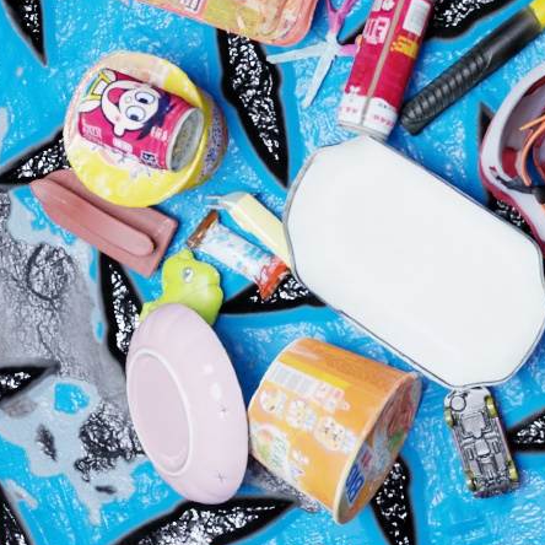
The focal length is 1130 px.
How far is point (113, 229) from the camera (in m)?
1.067
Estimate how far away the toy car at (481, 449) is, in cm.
103.1
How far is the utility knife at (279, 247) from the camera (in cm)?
106.3
